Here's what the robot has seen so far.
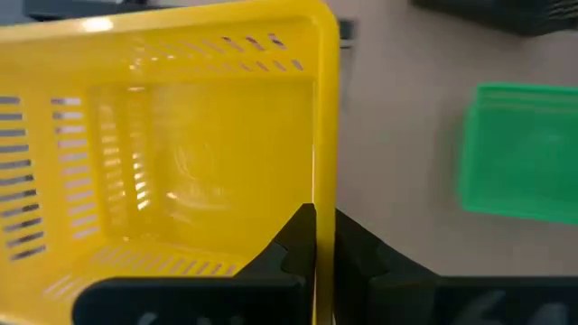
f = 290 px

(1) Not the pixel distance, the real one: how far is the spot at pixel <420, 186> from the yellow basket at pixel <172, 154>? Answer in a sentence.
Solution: The spot at pixel <420, 186> and the yellow basket at pixel <172, 154> sit about 25.8 cm from each other.
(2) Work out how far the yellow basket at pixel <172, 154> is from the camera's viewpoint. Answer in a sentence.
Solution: The distance between the lens and the yellow basket at pixel <172, 154> is 20.3 cm.
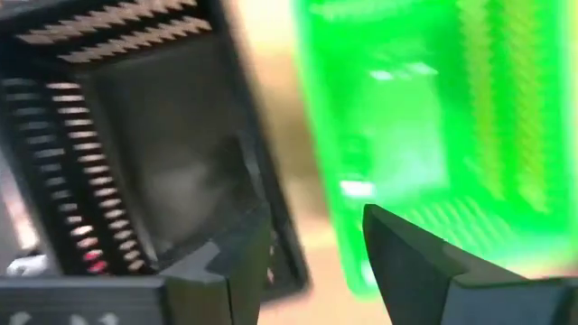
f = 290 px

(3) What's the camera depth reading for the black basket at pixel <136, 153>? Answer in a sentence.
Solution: Measured from the camera, the black basket at pixel <136, 153> is 27.4 cm away.
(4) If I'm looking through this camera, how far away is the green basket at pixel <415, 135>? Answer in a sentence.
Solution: The camera sees the green basket at pixel <415, 135> at a depth of 23.6 cm.
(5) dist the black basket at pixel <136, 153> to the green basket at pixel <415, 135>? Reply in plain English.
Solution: Straight-line distance, the black basket at pixel <136, 153> to the green basket at pixel <415, 135>: 25.0 cm.
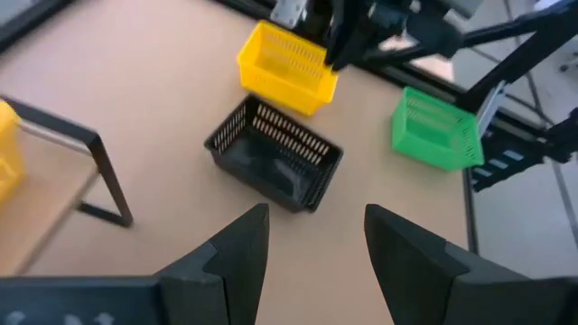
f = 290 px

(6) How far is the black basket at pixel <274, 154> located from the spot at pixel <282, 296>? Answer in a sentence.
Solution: The direct distance between the black basket at pixel <274, 154> and the spot at pixel <282, 296> works out to 19.5 cm.
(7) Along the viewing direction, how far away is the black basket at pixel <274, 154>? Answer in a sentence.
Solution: The black basket at pixel <274, 154> sits 43.8 cm from the camera.
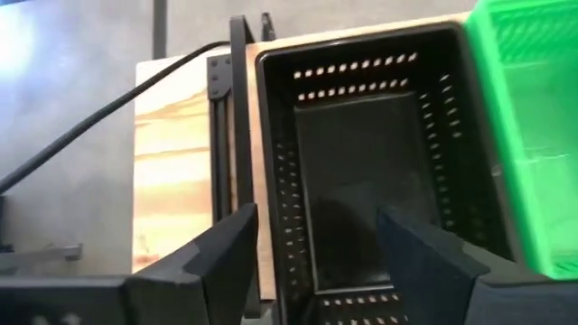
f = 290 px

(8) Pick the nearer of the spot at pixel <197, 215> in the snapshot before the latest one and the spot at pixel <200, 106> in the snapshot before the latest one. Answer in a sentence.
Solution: In the depth comparison of the spot at pixel <197, 215> in the snapshot before the latest one and the spot at pixel <200, 106> in the snapshot before the latest one, the closer one is the spot at pixel <197, 215> in the snapshot before the latest one.
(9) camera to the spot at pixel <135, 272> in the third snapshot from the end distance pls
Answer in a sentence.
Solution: The distance from the camera to the spot at pixel <135, 272> in the third snapshot from the end is 26.2 cm.
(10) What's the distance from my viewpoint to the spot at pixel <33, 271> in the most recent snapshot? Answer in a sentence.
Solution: The spot at pixel <33, 271> in the most recent snapshot sits 124.8 cm from the camera.
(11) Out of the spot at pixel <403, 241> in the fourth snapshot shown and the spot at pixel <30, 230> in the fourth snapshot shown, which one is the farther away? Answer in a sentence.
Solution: Of the two, the spot at pixel <403, 241> in the fourth snapshot shown and the spot at pixel <30, 230> in the fourth snapshot shown, the farther is the spot at pixel <30, 230> in the fourth snapshot shown.
